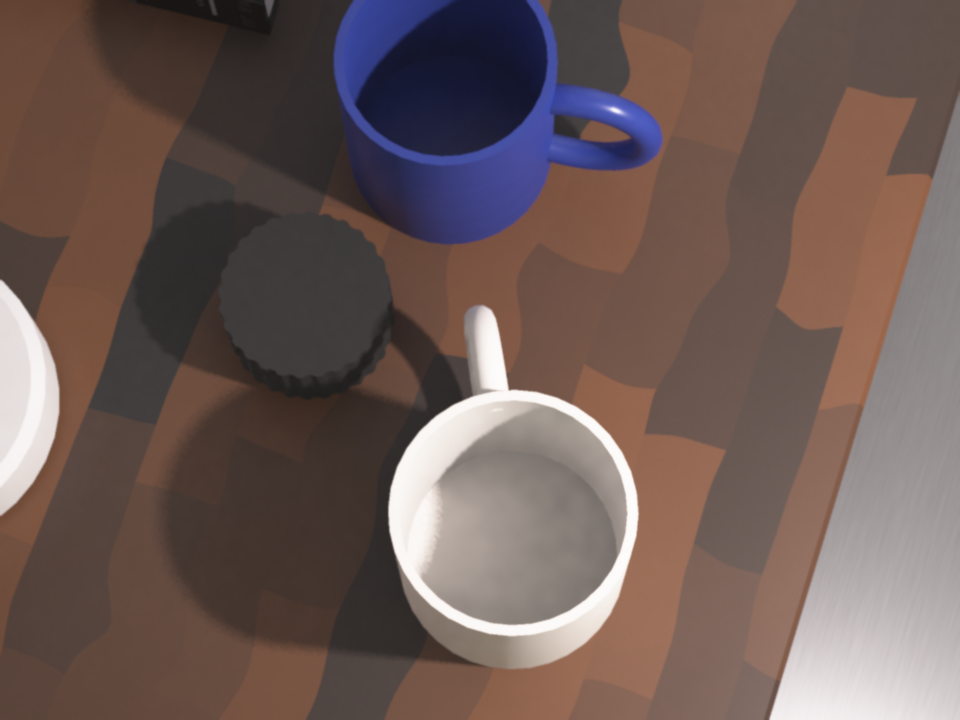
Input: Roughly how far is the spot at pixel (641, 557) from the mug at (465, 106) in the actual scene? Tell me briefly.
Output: About 0.169 m, straight-line.
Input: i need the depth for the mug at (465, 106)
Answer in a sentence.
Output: The depth is 0.894 m.
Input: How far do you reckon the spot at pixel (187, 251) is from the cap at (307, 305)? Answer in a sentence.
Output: That's roughly 0.061 m.
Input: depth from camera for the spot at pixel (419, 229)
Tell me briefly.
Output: Depth: 0.875 m.
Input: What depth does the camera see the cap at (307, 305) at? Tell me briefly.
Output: Somewhere near 0.849 m.
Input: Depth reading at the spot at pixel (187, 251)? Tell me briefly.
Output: 0.887 m.
